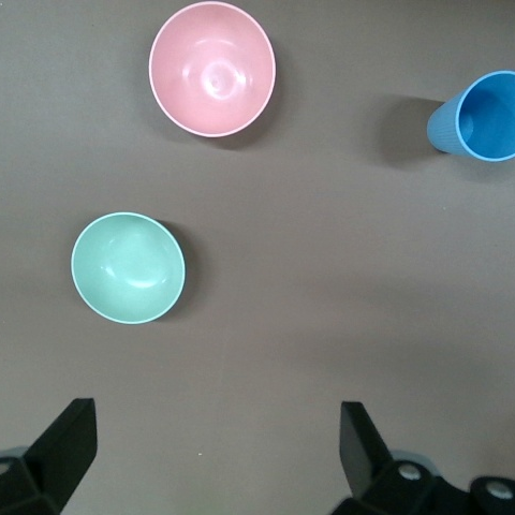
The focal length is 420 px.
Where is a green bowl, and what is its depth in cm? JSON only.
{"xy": [127, 267], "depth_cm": 53.5}
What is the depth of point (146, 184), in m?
0.52
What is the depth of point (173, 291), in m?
0.51
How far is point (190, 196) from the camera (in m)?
0.52
